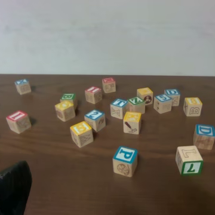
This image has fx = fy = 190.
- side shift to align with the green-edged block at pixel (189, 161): 9 cm to the right
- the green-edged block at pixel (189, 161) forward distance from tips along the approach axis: 15 cm
